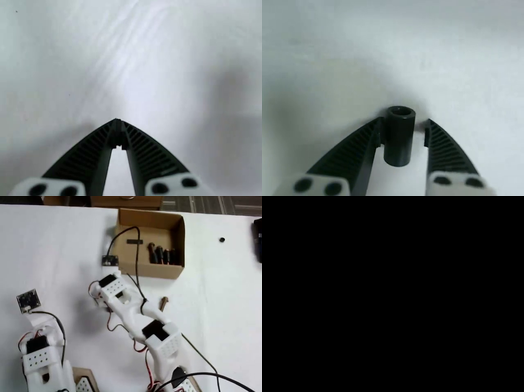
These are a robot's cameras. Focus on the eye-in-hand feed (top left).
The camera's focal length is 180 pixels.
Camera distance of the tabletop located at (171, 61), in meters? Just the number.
0.152
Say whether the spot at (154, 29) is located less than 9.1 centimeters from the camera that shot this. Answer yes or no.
No.
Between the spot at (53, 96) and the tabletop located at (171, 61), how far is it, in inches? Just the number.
3.9
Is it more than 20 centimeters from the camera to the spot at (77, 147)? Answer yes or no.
No.
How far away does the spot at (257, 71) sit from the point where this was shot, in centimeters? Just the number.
15.4
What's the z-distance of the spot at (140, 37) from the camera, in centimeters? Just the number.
15.3
